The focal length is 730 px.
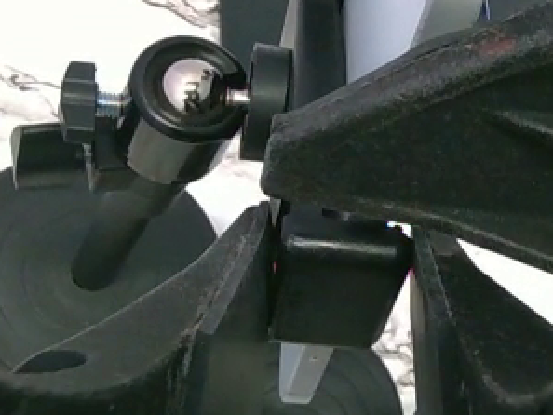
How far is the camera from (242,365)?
10.7cm

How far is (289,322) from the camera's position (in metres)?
0.136

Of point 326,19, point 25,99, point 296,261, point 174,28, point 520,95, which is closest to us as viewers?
point 520,95

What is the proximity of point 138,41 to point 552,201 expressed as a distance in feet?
0.905

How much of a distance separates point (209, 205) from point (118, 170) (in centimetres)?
17.4

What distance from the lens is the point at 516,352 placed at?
7.6 centimetres

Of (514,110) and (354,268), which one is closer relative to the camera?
(514,110)

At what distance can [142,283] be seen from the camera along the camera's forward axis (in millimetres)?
322

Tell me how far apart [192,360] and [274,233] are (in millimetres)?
56

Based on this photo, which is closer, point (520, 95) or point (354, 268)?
point (520, 95)

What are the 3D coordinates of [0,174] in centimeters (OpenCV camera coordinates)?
(-11.2, -1.5, 31.7)

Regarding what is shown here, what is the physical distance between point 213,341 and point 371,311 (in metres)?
0.053

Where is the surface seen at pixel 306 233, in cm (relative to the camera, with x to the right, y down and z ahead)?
(0.5, 0.4, 12.6)

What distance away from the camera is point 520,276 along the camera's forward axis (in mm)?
384

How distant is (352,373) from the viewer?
1.115 ft

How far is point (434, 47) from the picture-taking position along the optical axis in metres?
0.097

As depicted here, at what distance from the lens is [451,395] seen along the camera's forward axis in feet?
0.237

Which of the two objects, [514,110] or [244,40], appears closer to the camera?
[514,110]

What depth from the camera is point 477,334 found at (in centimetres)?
8.3

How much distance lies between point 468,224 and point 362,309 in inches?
1.20

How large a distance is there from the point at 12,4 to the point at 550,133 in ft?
0.984

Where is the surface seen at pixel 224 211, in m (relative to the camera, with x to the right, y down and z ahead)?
(-0.023, 0.001, 0.349)

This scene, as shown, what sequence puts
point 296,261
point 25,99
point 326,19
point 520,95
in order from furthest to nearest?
point 25,99 → point 326,19 → point 296,261 → point 520,95
